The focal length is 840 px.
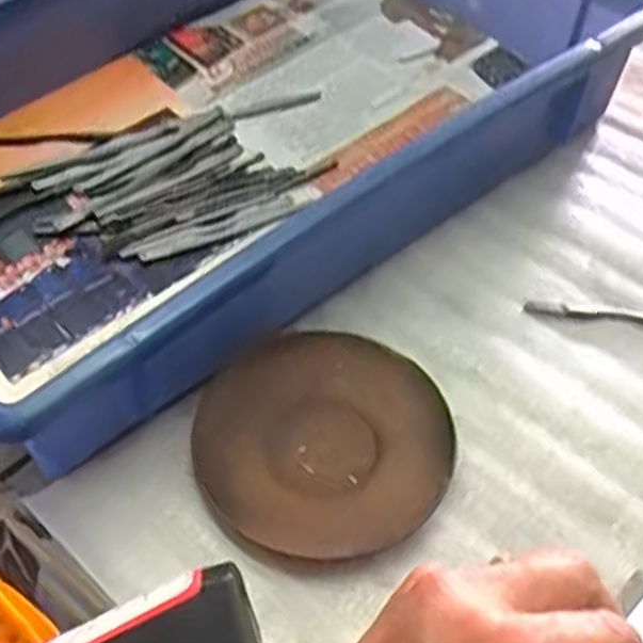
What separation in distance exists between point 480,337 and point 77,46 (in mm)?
318

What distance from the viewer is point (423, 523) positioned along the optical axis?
0.36 meters

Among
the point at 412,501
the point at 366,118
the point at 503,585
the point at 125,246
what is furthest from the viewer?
the point at 366,118

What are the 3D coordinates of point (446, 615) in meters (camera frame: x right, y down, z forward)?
(0.034, 0.081, 0.230)

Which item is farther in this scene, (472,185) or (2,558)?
(472,185)

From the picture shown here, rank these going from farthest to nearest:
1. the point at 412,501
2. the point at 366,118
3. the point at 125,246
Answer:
the point at 366,118 → the point at 125,246 → the point at 412,501

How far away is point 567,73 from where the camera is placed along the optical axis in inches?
17.94

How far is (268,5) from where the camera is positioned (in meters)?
0.62

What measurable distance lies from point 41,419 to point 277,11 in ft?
1.31

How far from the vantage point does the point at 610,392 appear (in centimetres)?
41.1

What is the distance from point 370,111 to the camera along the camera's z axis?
1.772ft

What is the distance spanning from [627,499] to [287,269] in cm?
18.2

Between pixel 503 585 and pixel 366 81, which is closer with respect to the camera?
pixel 503 585

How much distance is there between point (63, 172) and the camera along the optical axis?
501 mm

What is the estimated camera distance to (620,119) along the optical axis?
53.4cm

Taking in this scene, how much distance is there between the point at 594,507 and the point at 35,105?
41.2 centimetres

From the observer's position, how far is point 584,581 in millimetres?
256

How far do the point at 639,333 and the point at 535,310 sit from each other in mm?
51

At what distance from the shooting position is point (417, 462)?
378 millimetres

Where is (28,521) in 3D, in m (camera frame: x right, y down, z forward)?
(-0.134, 0.091, 0.371)

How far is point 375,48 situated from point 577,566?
0.41 m

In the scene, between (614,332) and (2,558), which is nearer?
(2,558)

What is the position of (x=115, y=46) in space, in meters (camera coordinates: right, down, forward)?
(-0.138, -0.182, 0.564)
